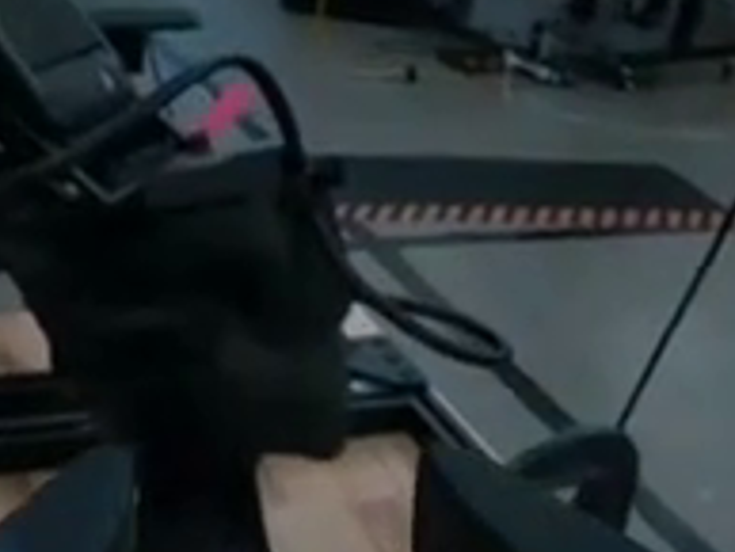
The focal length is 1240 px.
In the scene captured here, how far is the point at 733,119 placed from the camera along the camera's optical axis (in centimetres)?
450.0

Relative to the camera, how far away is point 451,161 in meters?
3.75

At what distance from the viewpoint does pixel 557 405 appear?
2525 millimetres

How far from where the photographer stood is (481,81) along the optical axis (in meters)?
4.58

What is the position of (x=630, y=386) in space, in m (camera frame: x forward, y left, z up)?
(2.640, -0.521, -0.225)

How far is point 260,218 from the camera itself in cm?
44.7

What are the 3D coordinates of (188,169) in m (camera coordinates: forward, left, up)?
(0.446, 0.066, 0.039)

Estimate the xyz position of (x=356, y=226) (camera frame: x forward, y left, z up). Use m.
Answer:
(3.234, 0.041, 0.128)

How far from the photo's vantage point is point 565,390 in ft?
8.47

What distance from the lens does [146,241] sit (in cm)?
44.7

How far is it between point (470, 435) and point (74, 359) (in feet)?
1.03

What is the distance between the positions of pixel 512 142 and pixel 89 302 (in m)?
3.60

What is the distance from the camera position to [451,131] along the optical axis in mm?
4005

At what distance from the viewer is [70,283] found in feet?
1.50

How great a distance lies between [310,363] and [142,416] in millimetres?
69
